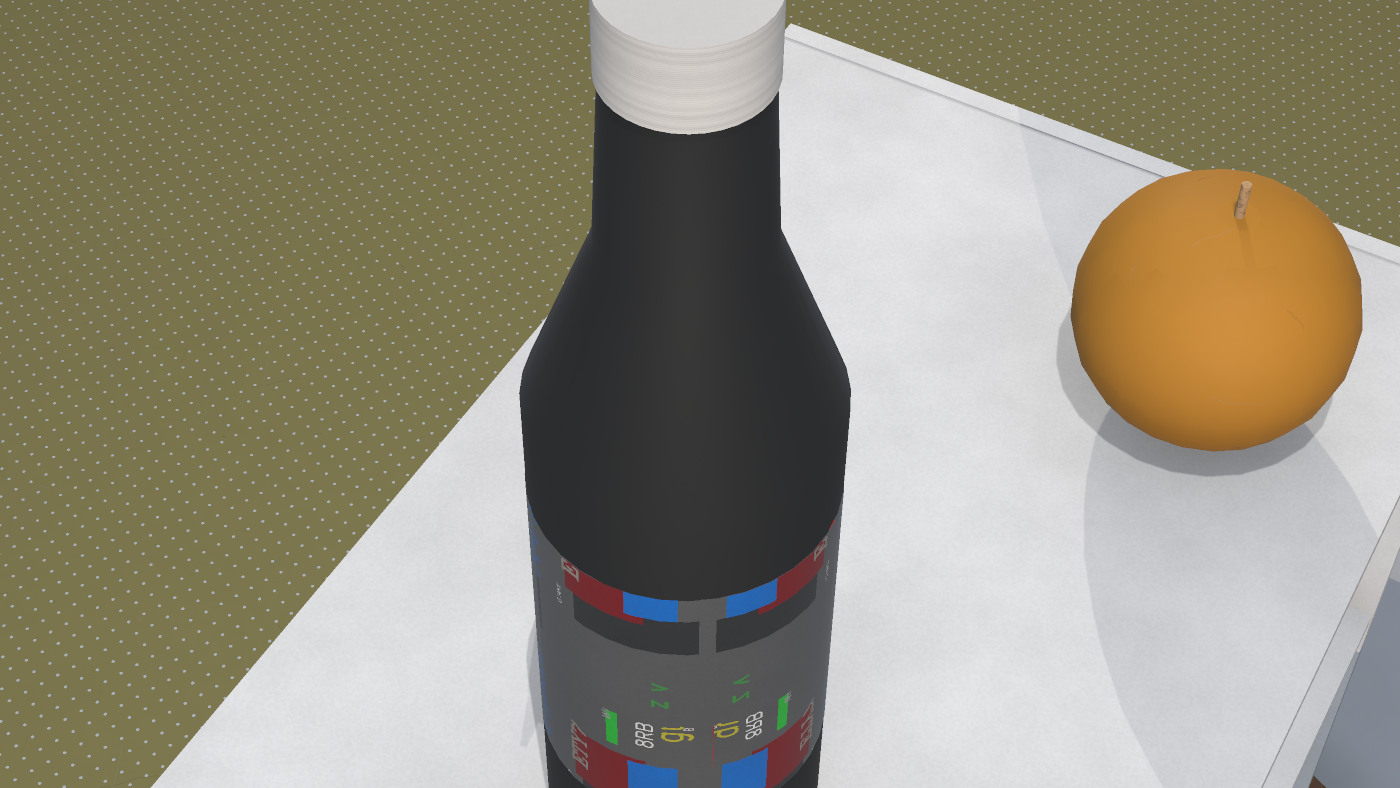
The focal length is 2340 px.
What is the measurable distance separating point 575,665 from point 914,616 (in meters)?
0.133

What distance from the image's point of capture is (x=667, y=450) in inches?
15.59

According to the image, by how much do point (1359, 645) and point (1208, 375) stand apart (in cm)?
23.6

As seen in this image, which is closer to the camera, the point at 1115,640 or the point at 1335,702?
the point at 1115,640

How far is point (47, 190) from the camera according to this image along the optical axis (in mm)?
2437

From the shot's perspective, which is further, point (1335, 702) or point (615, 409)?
point (1335, 702)

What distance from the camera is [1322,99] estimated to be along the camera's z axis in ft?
8.361

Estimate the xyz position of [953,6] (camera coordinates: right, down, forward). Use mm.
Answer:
(287, -439, 2648)

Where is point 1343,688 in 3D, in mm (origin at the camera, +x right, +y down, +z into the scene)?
(212, 97, 770)

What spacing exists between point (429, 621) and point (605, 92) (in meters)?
0.229

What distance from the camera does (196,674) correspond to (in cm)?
203.7

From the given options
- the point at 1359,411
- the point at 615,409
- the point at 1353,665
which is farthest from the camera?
the point at 1353,665

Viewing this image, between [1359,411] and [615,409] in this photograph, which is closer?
[615,409]

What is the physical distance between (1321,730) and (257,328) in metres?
1.661

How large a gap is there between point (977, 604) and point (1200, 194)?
0.370 feet

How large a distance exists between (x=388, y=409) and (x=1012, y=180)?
5.346 feet

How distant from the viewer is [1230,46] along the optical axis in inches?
102.60

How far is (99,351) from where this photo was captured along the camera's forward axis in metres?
2.288

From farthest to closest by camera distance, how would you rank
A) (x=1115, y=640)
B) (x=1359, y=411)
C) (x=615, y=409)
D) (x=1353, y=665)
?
(x=1353, y=665) > (x=1359, y=411) > (x=1115, y=640) > (x=615, y=409)

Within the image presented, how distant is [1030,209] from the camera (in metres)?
0.652

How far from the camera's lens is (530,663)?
0.550 meters

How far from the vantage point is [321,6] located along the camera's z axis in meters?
2.638

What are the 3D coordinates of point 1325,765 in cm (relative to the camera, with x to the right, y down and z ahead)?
(23.2, 13.8, 86.7)
